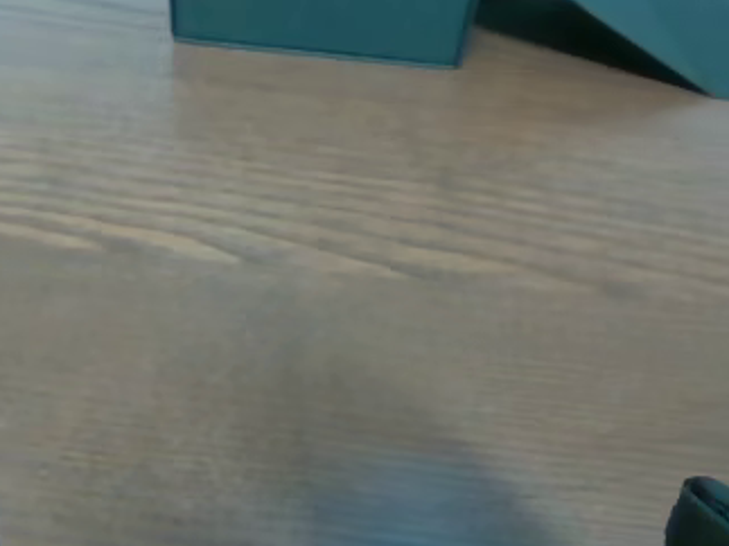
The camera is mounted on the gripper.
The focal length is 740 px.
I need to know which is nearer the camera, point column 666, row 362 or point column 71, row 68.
point column 666, row 362
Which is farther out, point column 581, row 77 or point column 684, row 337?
point column 581, row 77
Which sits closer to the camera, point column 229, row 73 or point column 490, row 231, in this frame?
point column 490, row 231
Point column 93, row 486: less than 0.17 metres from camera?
nope
